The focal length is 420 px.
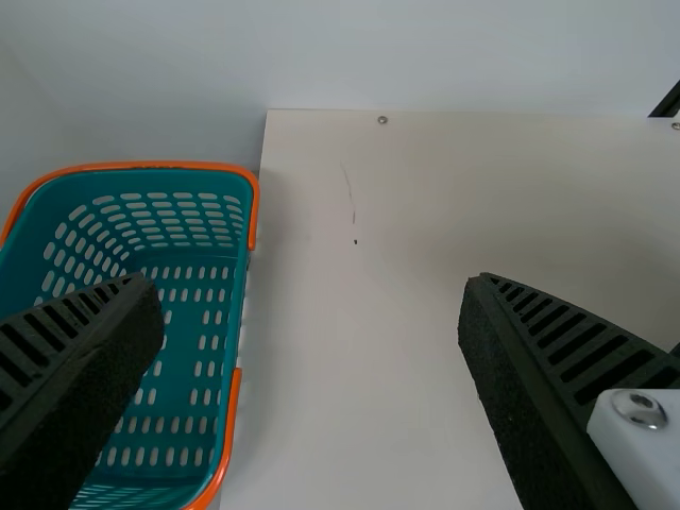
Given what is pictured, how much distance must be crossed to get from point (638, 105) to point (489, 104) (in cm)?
21.8

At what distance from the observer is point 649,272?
1.606 feet

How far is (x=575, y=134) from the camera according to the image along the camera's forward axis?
59.5cm

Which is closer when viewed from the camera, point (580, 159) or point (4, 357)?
point (4, 357)

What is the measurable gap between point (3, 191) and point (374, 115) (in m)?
0.527

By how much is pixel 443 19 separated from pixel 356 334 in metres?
0.386

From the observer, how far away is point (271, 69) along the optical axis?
55.8 centimetres

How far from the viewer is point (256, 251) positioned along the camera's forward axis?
0.498 meters

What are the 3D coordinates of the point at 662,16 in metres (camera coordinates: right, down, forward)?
(0.382, -0.275, 0.489)

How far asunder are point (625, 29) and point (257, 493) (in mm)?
662

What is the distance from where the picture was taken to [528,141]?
0.589 m

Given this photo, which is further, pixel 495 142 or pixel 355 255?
pixel 495 142

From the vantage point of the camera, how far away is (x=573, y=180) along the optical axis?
55.6cm

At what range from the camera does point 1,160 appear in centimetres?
55.4

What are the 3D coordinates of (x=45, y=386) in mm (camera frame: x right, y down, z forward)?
(-53, 25, 73)

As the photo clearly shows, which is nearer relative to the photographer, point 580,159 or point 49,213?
point 49,213

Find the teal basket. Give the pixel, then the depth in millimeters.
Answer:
(139,181), 520 millimeters

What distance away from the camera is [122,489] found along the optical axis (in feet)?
1.420
